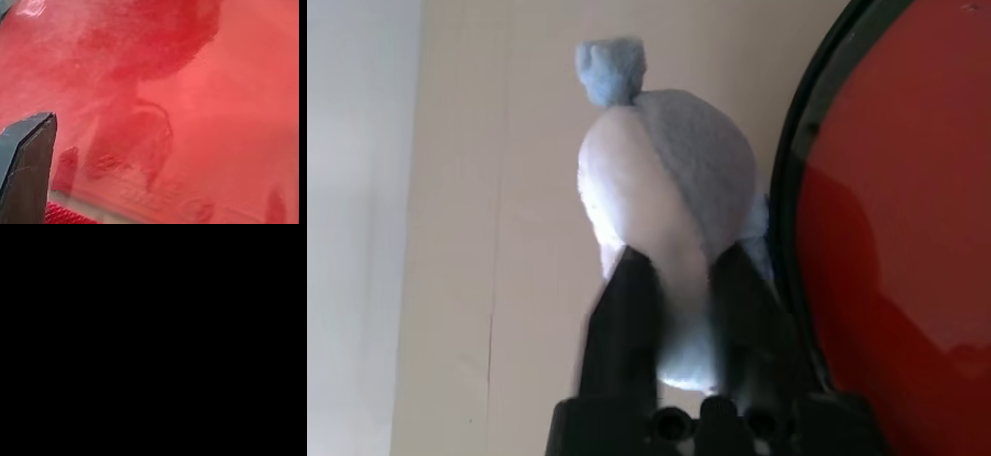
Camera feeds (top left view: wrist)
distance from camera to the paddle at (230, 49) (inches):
6.1
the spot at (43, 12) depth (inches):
6.3
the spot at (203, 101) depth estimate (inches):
5.8
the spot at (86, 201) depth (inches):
5.4
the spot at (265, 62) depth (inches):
5.9
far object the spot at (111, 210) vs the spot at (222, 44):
spot at (222, 44)
